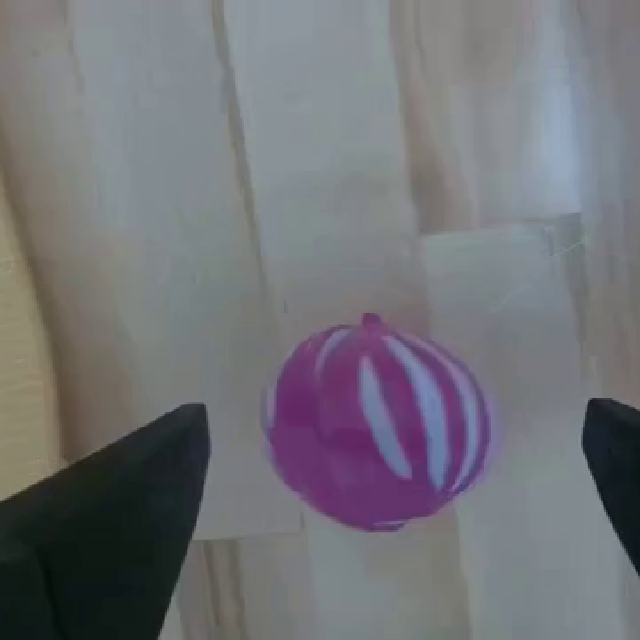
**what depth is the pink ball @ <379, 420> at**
Approximately 0.115 m.

